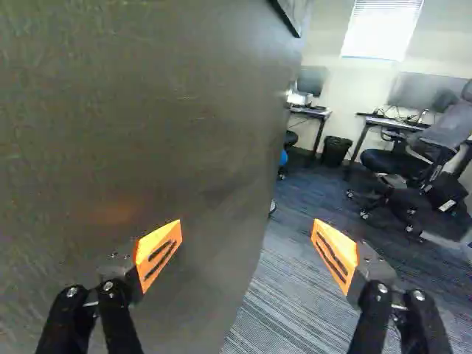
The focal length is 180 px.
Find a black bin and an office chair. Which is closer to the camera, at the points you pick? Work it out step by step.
Black bin: pixel (336, 150), depth ≈ 256.1 cm
Office chair: pixel (398, 161), depth ≈ 146.2 cm
Comparison: 146.2 < 256.1
Answer: office chair
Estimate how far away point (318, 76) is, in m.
2.36
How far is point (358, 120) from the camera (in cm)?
245.5
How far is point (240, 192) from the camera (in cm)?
38.0
